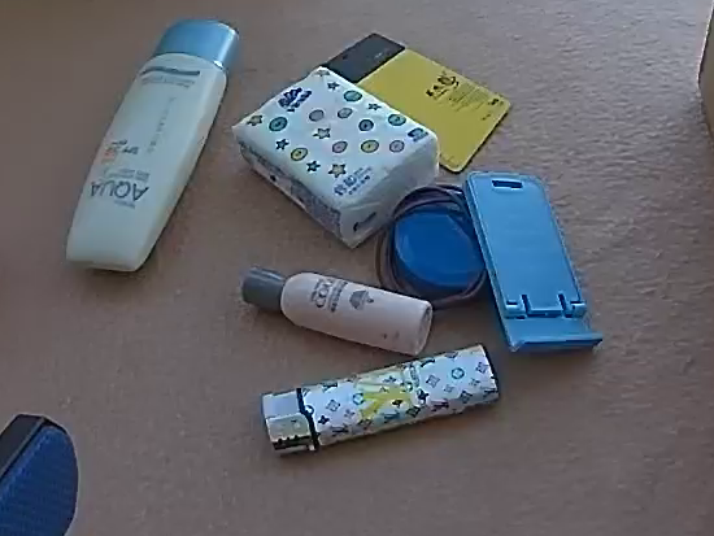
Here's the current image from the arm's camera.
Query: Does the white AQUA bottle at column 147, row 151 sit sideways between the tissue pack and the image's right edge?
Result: No
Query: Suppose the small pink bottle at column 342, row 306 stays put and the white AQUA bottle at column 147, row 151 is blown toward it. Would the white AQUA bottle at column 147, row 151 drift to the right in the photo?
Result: Yes
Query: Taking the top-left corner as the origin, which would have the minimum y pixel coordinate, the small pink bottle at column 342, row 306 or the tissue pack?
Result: The tissue pack
